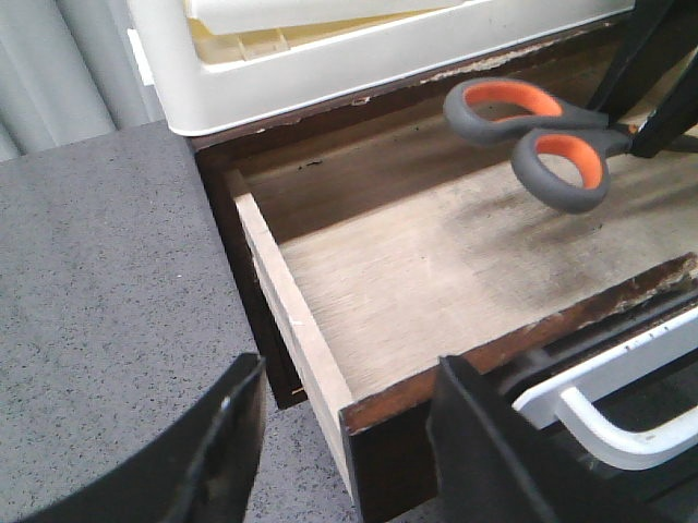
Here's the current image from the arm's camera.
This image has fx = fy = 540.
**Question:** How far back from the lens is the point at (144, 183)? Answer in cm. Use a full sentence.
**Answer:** The distance from the camera to the point at (144, 183) is 62.8 cm.

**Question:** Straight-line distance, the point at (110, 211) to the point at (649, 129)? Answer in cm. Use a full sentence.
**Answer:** The point at (110, 211) and the point at (649, 129) sit about 52.2 cm from each other.

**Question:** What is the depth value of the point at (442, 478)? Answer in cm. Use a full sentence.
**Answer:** The point at (442, 478) is at a depth of 10.0 cm.

